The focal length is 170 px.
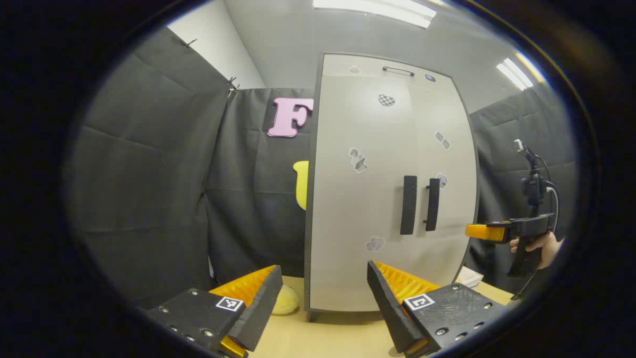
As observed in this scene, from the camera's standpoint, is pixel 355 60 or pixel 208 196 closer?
pixel 355 60

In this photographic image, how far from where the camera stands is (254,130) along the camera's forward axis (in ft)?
2.94

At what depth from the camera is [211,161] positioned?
0.83 m

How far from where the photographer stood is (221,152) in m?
0.85

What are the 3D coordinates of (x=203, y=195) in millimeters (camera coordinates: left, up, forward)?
(655, -104, 803)

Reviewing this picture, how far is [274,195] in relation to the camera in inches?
34.52

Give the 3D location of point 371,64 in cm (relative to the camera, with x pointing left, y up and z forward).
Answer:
(-16.8, 41.4, 40.2)

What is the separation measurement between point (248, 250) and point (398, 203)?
34.21 inches

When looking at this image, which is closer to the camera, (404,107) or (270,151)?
(404,107)

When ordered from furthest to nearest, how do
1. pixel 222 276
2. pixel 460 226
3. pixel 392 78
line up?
pixel 222 276 > pixel 392 78 > pixel 460 226

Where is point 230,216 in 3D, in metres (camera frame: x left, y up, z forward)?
(0.484, -0.231, 0.829)

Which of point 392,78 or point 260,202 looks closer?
point 392,78

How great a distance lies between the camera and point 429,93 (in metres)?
0.36

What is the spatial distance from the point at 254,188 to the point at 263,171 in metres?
0.12

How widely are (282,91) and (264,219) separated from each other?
2.949ft

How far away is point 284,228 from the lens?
0.87m

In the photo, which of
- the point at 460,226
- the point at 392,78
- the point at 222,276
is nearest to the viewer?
the point at 460,226

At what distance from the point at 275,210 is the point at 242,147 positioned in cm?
44.1

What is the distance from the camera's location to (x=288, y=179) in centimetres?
90.1

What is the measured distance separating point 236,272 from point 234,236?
0.948ft

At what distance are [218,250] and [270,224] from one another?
40.5cm

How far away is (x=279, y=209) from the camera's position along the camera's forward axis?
87.5 centimetres

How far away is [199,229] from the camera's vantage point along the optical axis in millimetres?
728
